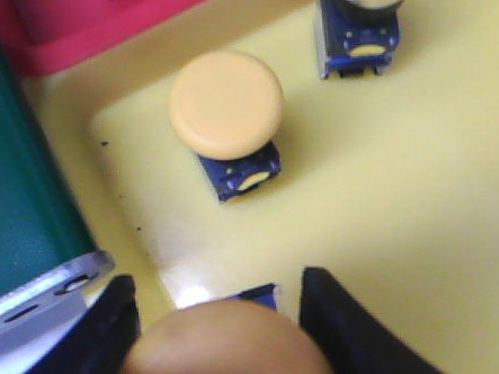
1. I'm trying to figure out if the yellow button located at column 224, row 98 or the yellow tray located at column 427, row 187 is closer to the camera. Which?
The yellow button
